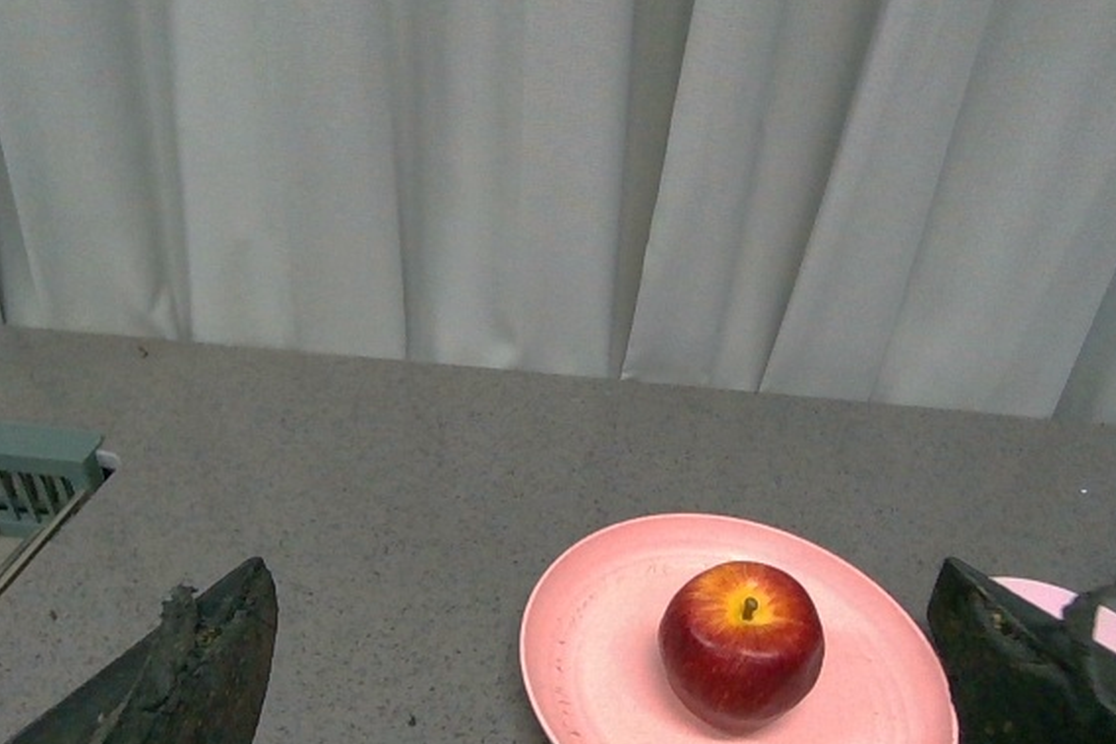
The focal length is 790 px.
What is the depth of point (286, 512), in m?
0.554
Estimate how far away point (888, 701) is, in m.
0.425
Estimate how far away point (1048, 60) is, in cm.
55.8
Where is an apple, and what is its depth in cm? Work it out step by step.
Location: (741, 630)
Endpoints: (704, 571), (777, 717)
Span in the image = √((777 − 704)² + (717 − 571)²) = 163 px
Real span ≈ 7.7 cm
Distance = focal length × real span ÷ span in the image = 790 × 7.7 ÷ 163 = 37.3 cm
